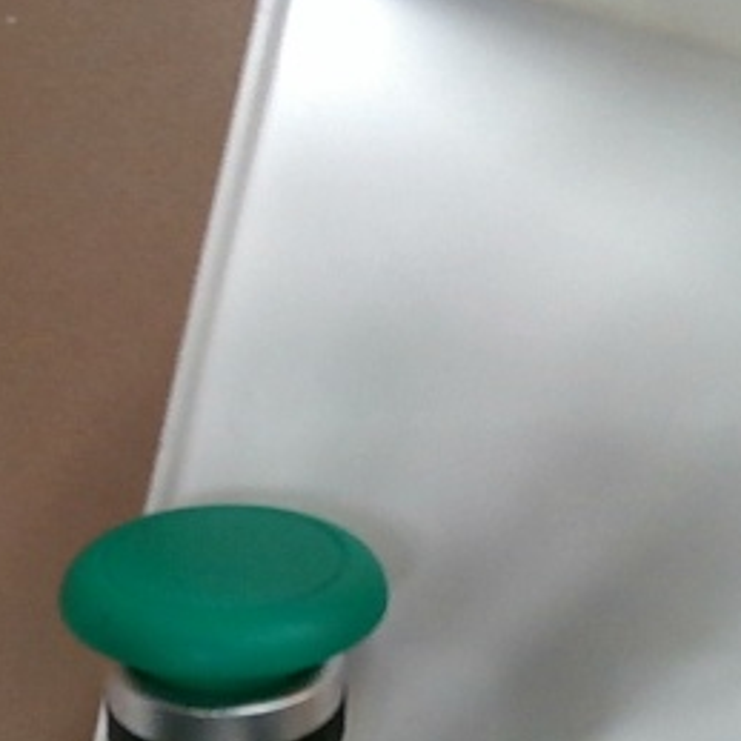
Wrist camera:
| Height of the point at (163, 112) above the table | 0.000 m |
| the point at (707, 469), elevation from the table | 0.049 m |
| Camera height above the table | 0.231 m |
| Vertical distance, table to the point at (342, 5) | 0.065 m |
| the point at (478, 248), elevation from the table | 0.049 m |
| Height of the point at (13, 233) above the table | 0.000 m |
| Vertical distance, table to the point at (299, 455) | 0.052 m |
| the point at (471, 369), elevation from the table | 0.048 m |
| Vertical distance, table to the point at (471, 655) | 0.050 m |
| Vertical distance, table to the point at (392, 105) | 0.058 m |
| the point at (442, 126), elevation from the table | 0.055 m |
